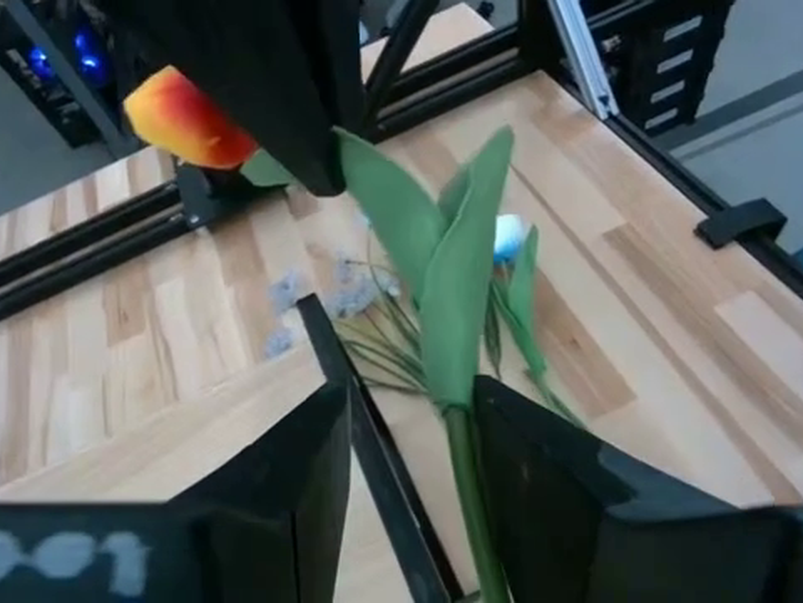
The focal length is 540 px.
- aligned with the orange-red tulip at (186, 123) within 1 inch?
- no
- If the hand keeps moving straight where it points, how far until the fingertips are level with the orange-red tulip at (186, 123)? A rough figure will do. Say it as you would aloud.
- two inches
